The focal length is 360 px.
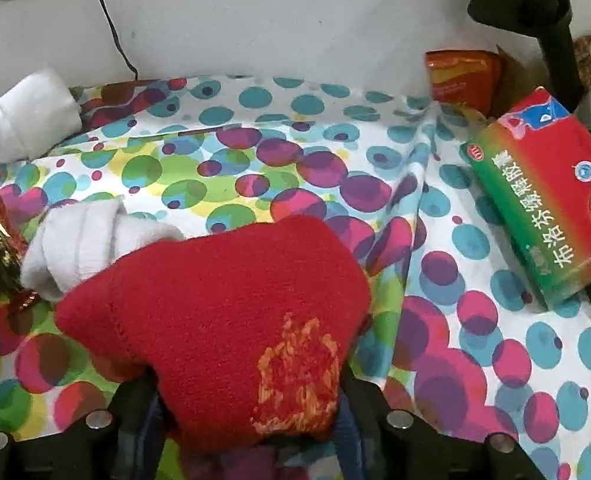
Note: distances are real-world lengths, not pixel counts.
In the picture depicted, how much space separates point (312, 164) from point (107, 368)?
0.497 feet

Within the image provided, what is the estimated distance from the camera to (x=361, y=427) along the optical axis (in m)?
0.07

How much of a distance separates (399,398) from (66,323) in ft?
0.39

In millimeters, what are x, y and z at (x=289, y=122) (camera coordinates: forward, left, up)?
(236, 3, 79)

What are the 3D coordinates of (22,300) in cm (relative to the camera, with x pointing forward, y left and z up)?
(13.1, 12.6, -2.7)

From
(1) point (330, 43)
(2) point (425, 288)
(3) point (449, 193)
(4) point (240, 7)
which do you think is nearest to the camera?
(2) point (425, 288)

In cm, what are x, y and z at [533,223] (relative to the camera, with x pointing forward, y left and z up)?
(15.0, -11.8, 1.0)

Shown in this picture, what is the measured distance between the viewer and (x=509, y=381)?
0.13 metres

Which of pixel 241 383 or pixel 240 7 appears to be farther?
pixel 240 7

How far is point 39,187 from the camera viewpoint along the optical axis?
7.11 inches

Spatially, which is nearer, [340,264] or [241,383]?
[241,383]

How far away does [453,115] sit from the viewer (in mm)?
267

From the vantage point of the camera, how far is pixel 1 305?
13.0cm

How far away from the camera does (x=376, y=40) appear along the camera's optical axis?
0.25m

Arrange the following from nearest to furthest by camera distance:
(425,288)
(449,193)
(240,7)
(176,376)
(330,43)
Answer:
1. (176,376)
2. (425,288)
3. (449,193)
4. (240,7)
5. (330,43)

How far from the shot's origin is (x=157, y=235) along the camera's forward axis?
5.06 inches

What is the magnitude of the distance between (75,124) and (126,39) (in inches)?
3.36

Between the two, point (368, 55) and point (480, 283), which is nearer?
point (480, 283)

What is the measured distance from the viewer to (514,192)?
16.5cm

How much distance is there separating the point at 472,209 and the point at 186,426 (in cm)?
18.5

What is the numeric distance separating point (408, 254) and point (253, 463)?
0.324 feet

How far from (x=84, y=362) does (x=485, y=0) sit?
1.048ft

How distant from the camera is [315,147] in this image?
0.22 meters
